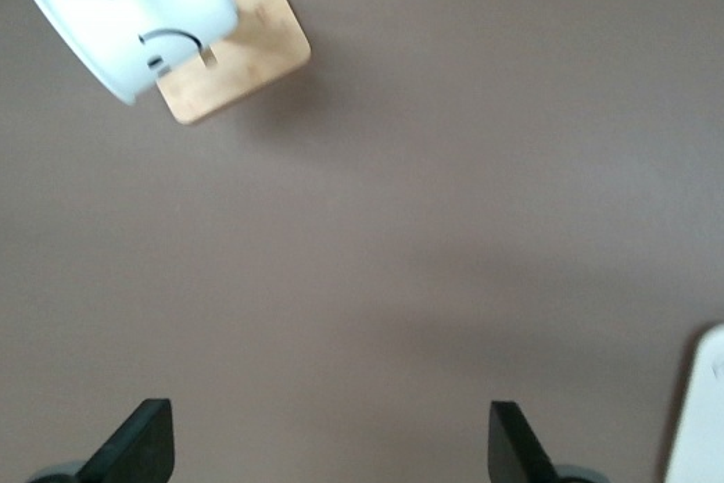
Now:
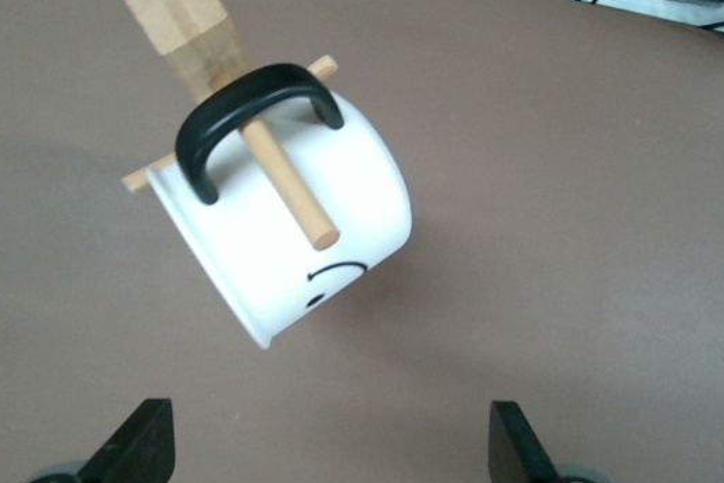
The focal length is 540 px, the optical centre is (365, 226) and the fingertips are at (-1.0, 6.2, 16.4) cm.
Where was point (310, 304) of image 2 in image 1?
[153, 65]
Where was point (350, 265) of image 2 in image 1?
[177, 35]
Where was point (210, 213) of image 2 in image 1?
out of view
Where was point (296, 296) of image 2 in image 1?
[135, 55]
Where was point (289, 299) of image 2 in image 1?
[129, 56]
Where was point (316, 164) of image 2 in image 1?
out of view
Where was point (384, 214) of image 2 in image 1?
out of view
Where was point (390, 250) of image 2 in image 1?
[220, 27]
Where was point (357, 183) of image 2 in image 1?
out of view
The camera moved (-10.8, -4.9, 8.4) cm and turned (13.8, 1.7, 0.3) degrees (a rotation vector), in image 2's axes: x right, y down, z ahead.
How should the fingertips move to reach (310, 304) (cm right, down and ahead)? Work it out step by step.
Match in image 1: (153, 65)
Lens distortion: small
Without the rotation = (153, 65) rotated by (-13.8, -1.7, -0.3) degrees = (143, 200)
Disparity in x = 143 - 310 = -167 px
Pixels from centre = 143 - 365 = -222 px
Depth = (focal length * move right - pixels from centre * move ahead) / disparity = (540 * (-10.8) - (-222) * 8.4) / (-167) = (-5832 - (-1864.8)) / (-167) = -3967.2 / (-167) = 23.8 cm
Right of the camera = (x - centre x) * depth / focal length = (310 - 365) * 23.8 / 540 = -2.4 cm
Down from the camera = (y - centre y) * depth / focal length = (304 - 226) * 23.8 / 540 = 3.4 cm
From the fingertips = (right, down, depth) - fingertips = (-2.4, 3.4, 23.8) - (-1.0, 6.2, 16.4) = (-1.4, -2.8, 7.4) cm
Between the fingers? no
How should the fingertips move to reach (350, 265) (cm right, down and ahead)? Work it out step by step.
Match in image 1: (177, 35)
Lens distortion: small
Without the rotation = (177, 35) rotated by (-13.8, -1.7, -0.3) degrees = (169, 172)
Disparity in x = 169 - 350 = -181 px
Pixels from centre = 169 - 365 = -196 px
Depth = (focal length * move right - pixels from centre * move ahead) / disparity = (540 * (-10.8) - (-196) * 8.4) / (-181) = (-5832 - (-1646.4)) / (-181) = -4185.6 / (-181) = 23.1 cm
Right of the camera = (x - centre x) * depth / focal length = (350 - 365) * 23.1 / 540 = -0.6 cm
Down from the camera = (y - centre y) * depth / focal length = (265 - 226) * 23.1 / 540 = 1.7 cm
From the fingertips = (right, down, depth) - fingertips = (-0.6, 1.7, 23.1) - (-1.0, 6.2, 16.4) = (0.4, -4.5, 6.7) cm
Between the fingers? no
